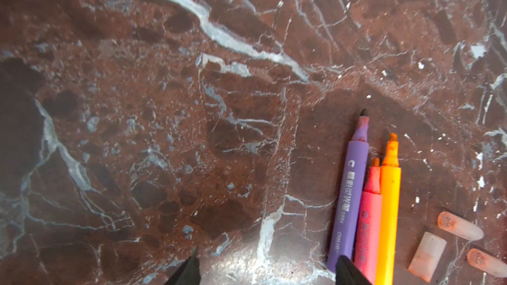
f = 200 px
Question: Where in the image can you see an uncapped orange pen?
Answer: 389,216

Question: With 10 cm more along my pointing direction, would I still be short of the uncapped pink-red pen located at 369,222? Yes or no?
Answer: no

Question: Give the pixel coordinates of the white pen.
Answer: white pen not visible

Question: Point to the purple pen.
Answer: 350,197

